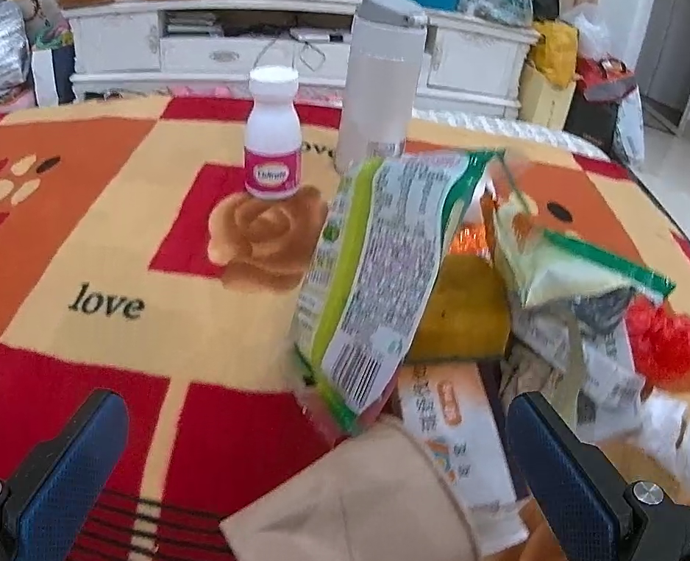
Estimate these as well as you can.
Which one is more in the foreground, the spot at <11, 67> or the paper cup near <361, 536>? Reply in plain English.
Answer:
The paper cup near <361, 536>, by the look of it.
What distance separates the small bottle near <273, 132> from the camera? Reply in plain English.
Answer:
Roughly 357 mm.
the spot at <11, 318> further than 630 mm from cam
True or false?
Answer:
false
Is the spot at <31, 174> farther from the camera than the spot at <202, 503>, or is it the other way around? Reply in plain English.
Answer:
The spot at <31, 174> is further away.
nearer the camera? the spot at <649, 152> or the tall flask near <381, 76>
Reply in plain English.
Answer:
The tall flask near <381, 76>, it seems.
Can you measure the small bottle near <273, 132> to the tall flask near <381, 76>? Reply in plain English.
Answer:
Approximately 103 mm.
